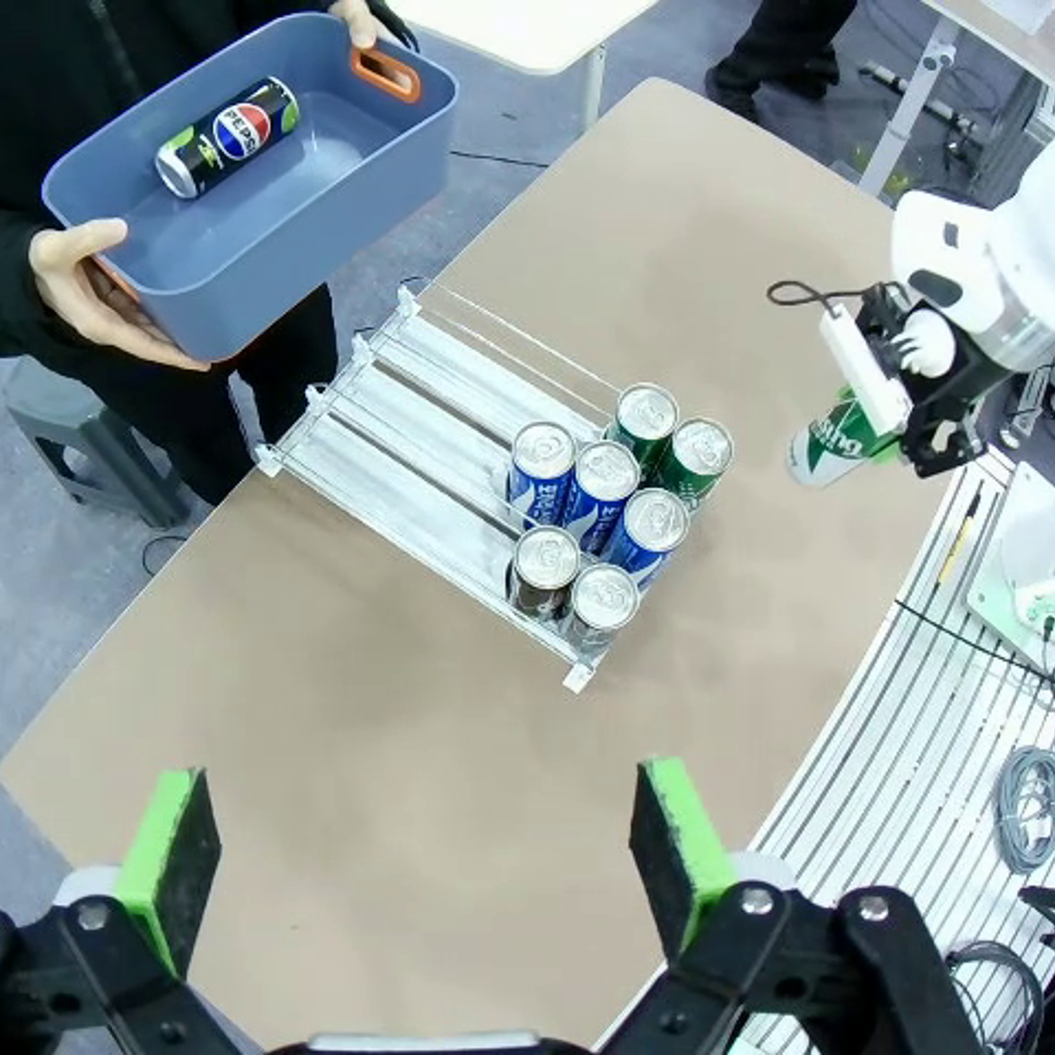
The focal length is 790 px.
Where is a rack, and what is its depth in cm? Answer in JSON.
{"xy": [405, 440], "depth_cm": 77.4}
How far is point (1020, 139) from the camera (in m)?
1.19
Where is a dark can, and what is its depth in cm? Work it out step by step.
Location: (546, 550)
Edges: (513, 563), (572, 580)
Span in the image = sqrt((572 - 513)^2 + (580 - 563)^2) = 61 px
Real span ≈ 4.7 cm
Distance from the camera = focal length * real span / span in the image = 790 * 4.7 / 61 = 60.9 cm
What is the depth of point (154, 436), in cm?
103.5
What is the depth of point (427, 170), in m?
0.56
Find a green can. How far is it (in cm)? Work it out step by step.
Location: (693, 467)
Edges: (671, 445), (719, 476)
Span in the image = sqrt((719 - 671)^2 + (476 - 445)^2) = 57 px
Real span ≈ 4.6 cm
Distance from the camera = focal length * real span / span in the image = 790 * 4.6 / 57 = 63.8 cm
